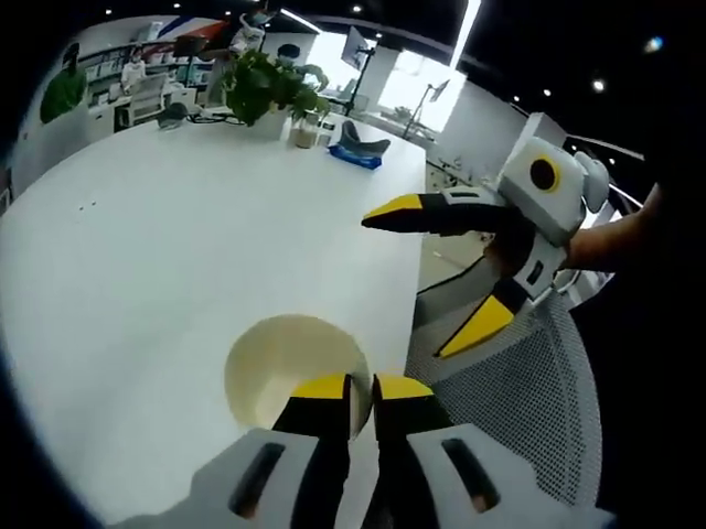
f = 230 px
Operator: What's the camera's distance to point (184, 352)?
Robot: about 163 mm
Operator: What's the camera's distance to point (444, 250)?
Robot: about 2245 mm
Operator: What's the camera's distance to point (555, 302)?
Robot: about 176 mm
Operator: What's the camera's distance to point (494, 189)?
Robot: about 180 mm
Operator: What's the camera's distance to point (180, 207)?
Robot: about 289 mm
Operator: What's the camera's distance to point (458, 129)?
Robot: about 4365 mm
